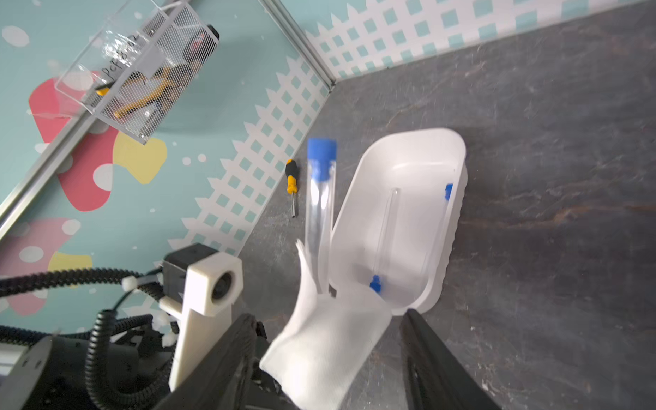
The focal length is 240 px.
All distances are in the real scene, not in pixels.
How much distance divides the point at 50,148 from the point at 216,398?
0.642 meters

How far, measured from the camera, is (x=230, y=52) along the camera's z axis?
62.7 cm

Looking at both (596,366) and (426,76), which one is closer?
(596,366)

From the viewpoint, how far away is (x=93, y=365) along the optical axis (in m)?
0.149

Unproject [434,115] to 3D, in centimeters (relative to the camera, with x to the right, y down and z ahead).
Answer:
(19.9, -15.8, 44.5)

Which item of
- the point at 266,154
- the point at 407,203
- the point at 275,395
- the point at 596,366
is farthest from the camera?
the point at 266,154

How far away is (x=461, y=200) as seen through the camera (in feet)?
1.059

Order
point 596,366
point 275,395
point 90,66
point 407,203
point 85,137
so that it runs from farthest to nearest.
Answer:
point 85,137, point 90,66, point 407,203, point 596,366, point 275,395

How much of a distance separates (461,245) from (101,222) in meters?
0.723

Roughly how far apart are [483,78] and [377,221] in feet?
0.969

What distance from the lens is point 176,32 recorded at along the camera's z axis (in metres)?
0.428

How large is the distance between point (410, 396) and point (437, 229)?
11.25 inches

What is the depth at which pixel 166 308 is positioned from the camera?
164 mm

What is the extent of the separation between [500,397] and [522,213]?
0.605ft

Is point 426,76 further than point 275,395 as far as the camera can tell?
Yes

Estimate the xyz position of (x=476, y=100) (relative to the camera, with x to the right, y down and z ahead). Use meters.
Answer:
(0.252, -0.165, 0.400)

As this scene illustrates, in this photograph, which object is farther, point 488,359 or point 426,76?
point 426,76

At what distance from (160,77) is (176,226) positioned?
1.150 ft

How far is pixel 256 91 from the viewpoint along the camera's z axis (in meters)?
0.690

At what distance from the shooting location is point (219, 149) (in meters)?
0.658

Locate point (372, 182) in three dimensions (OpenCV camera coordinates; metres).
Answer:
(0.079, -0.037, 0.421)

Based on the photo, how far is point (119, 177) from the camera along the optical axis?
53.4 cm

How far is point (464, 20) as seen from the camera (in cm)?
47.2
